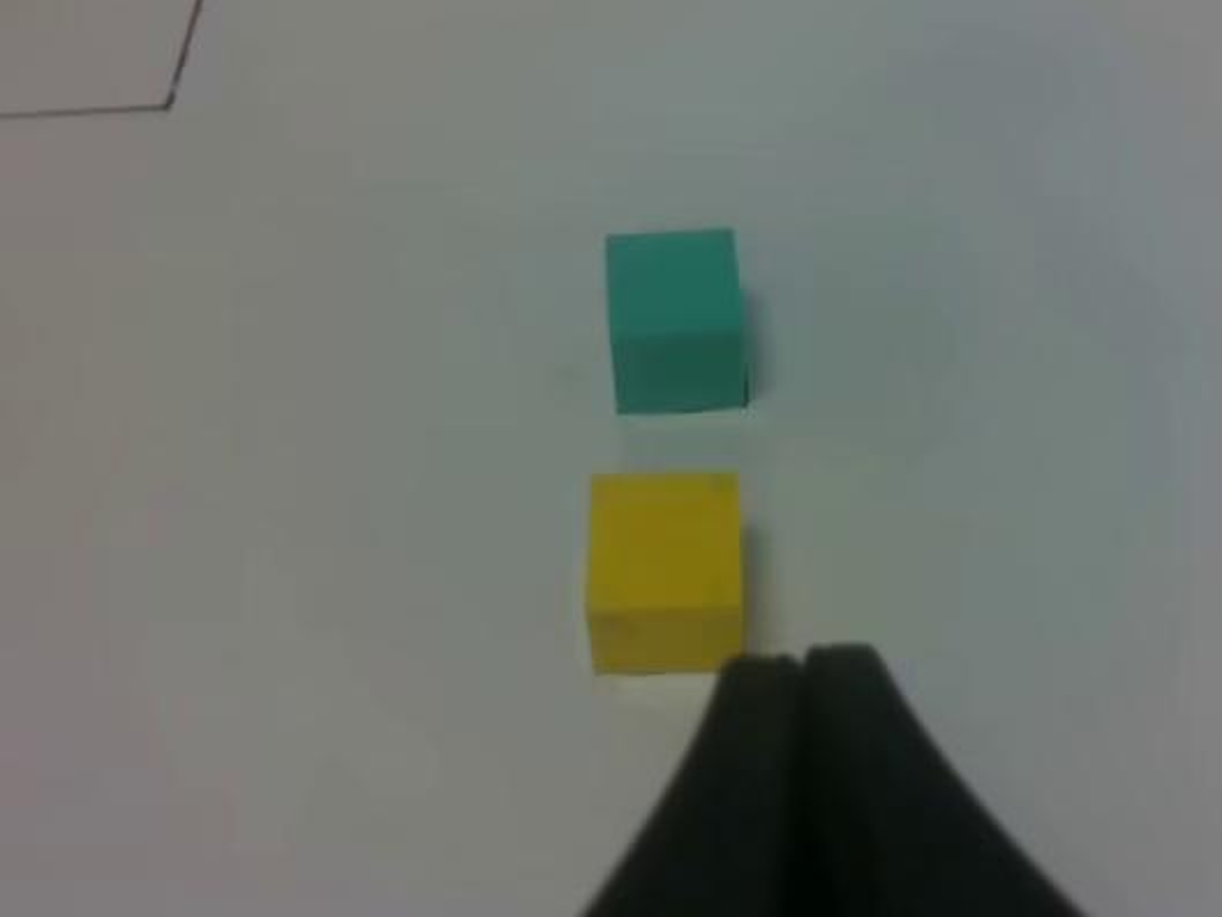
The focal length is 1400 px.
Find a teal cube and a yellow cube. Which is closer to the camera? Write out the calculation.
Teal cube: pixel (675, 299), depth ~ 41.9 cm
Yellow cube: pixel (664, 580), depth ~ 36.1 cm
Comparison: 36.1 < 41.9
Closer: yellow cube
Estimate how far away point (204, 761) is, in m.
0.368
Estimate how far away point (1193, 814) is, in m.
0.368
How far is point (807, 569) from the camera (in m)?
0.409
